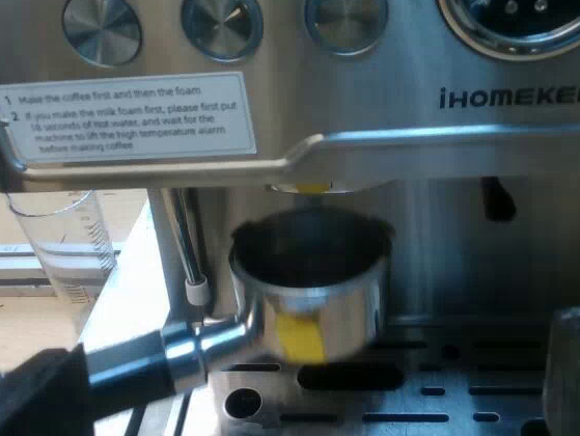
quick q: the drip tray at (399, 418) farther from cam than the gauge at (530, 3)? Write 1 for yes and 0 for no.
1
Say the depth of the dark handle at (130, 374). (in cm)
22.1 cm
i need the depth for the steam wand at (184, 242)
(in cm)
34.3 cm
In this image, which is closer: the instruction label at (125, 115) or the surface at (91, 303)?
The instruction label at (125, 115)
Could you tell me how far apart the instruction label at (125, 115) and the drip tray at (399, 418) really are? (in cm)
20.8 cm
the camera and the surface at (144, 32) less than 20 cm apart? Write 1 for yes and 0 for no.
1
